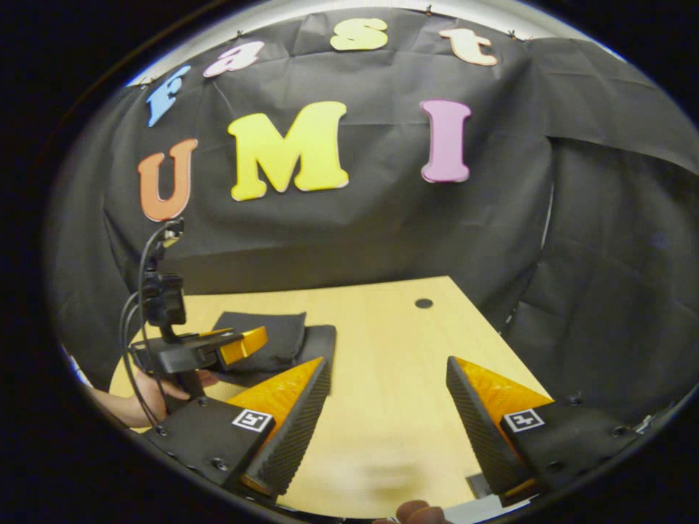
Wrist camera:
How far from the camera would you say the point at (x=385, y=428) is?
approx. 30.2 centimetres
Estimate the real-world distance between the point at (x=247, y=169) and the point at (x=301, y=138).
approx. 20.3 centimetres
distance camera the point at (x=430, y=360)
approx. 44.2 centimetres
depth from camera for the point at (x=207, y=321)
approx. 63.9 centimetres
Is the point at (x=301, y=138) in excess of 33 centimetres from the lens? Answer yes or no.
yes
How far does the camera sit from the point at (x=247, y=169)?
approx. 64.1 centimetres
Looking at this photo, what's the depth of the point at (x=333, y=123)?
approx. 57.5 centimetres
Can you tell how far the point at (x=534, y=252) is from the camera?
approx. 66.5 centimetres
